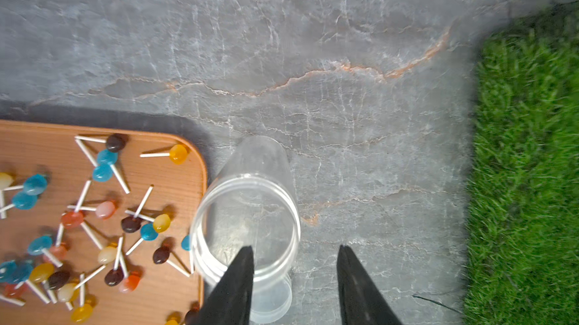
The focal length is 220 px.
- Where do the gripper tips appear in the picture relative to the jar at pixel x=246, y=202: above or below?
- below
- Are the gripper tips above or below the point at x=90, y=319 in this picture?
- above
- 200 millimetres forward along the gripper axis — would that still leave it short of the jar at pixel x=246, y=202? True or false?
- false
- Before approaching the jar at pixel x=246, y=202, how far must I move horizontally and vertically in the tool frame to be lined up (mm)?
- left: 49 millimetres, down: 68 millimetres
